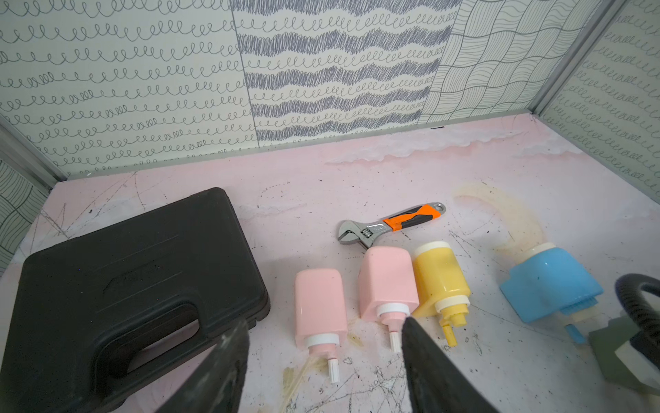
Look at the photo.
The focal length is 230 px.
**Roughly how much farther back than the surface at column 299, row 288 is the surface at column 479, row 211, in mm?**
The surface at column 479, row 211 sits 177 millimetres further back.

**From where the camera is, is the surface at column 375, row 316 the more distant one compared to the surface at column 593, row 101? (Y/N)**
N

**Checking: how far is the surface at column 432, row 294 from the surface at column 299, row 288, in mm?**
That's roughly 147 millimetres.

